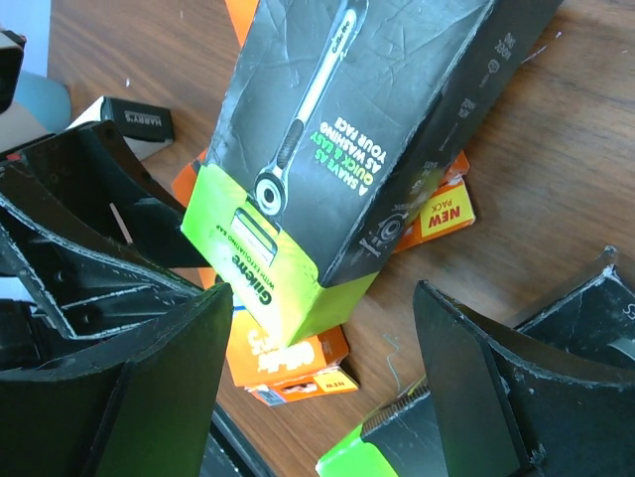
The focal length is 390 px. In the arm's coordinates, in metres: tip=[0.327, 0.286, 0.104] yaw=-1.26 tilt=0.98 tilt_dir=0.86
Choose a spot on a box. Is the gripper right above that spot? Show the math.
Box: at (338, 134)
Spot straight below the gripper: (422, 265)
Error right in the picture ≈ 0.000 m
Error up in the picture ≈ 0.060 m
Picture right, in the arm's axes = (cos(yaw), sin(yaw)) = (cos(-1.26), sin(-1.26)) = (0.306, -0.952)
Picture up, in the arm's axes = (-sin(yaw), cos(yaw)) = (0.952, 0.306)
Move = error right * picture right + error up * picture up = 0.000 * (0.306, -0.952) + 0.060 * (0.952, 0.306) = (0.057, 0.018) m
New position = tip + move = (0.327, 0.286) + (0.057, 0.018) = (0.384, 0.304) m
Distance to move = sqrt(0.057^2 + 0.018^2) = 0.060 m
Lined up (within 0.02 m)? 0.060 >= 0.02, so no
